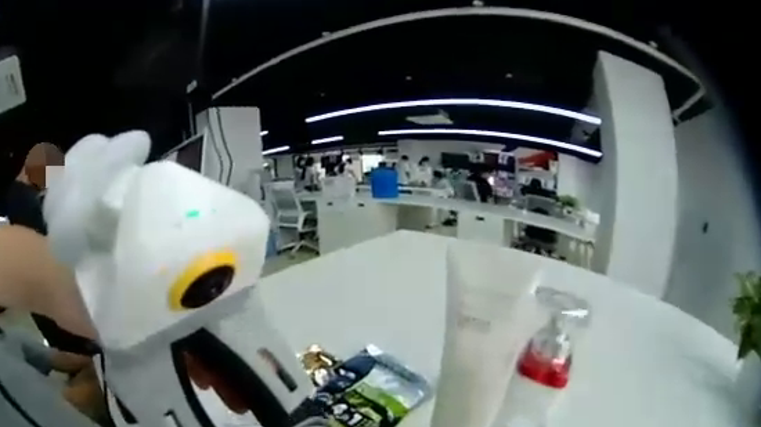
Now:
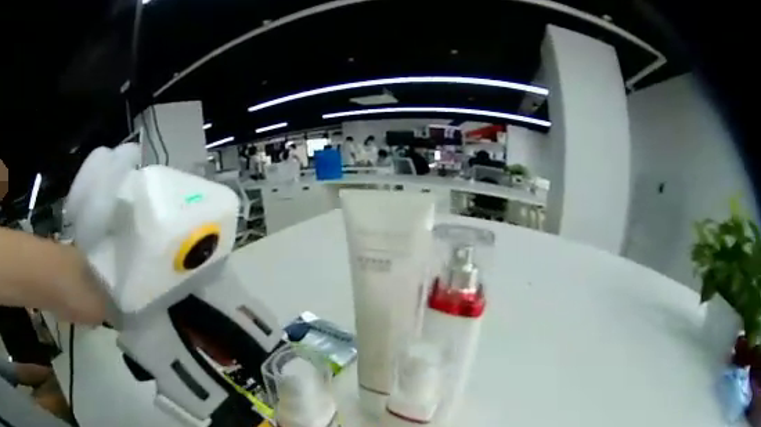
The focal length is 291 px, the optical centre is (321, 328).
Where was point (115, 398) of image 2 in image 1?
hidden
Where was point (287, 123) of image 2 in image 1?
[343, 137]
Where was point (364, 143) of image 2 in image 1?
[419, 162]
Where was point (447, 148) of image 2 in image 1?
[500, 174]
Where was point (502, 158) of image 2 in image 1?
[553, 187]
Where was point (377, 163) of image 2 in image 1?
[431, 184]
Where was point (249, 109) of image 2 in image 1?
[307, 120]
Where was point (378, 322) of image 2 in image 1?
[465, 380]
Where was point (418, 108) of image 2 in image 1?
[472, 131]
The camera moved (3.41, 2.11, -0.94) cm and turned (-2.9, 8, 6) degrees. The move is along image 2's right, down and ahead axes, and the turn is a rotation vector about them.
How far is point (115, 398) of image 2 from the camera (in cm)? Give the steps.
Same point in image 1: hidden, so can't triangulate
Estimated depth ≈ 29.1 cm
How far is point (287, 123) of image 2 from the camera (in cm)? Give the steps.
Same point in image 1: (343, 137)
Lens distortion: too large to triangulate
Estimated depth ≈ 466.0 cm
